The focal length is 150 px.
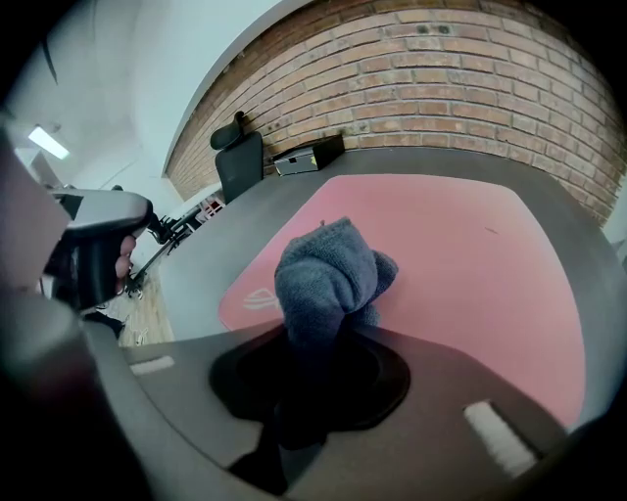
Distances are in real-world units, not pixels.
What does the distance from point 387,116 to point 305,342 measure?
2.253 ft

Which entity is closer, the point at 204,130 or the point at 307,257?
the point at 307,257

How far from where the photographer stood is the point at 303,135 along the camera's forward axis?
2.051 ft

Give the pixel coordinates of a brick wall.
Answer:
[470, 89]

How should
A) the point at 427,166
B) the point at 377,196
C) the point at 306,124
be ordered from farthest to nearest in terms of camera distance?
the point at 306,124 > the point at 427,166 > the point at 377,196

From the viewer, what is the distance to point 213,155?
109.2 cm

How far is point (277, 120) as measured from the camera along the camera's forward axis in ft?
2.030

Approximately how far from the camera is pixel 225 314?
15.9 centimetres

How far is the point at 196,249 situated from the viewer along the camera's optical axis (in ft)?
1.050

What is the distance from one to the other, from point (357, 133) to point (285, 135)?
37.9 centimetres

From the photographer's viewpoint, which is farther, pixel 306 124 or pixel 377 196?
pixel 306 124

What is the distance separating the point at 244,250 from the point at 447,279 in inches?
11.30

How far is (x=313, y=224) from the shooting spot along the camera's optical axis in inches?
9.42

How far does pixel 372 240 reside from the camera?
0.179 m

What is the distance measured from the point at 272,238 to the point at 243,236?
8.5 cm

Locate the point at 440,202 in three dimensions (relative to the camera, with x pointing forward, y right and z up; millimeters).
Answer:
(190, 202, 72)

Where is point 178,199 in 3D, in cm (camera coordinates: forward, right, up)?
(284.9, -337.2, 118.8)

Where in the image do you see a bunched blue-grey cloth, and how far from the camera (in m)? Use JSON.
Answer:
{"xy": [325, 279], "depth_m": 0.083}

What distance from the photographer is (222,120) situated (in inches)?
29.86
